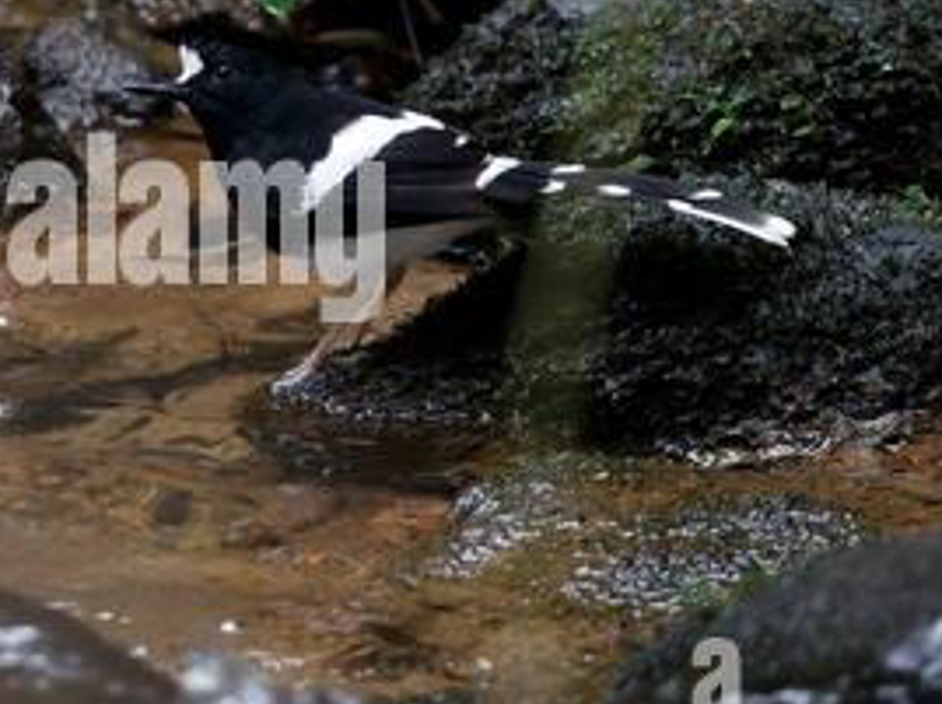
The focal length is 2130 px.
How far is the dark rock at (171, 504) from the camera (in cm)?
425.0
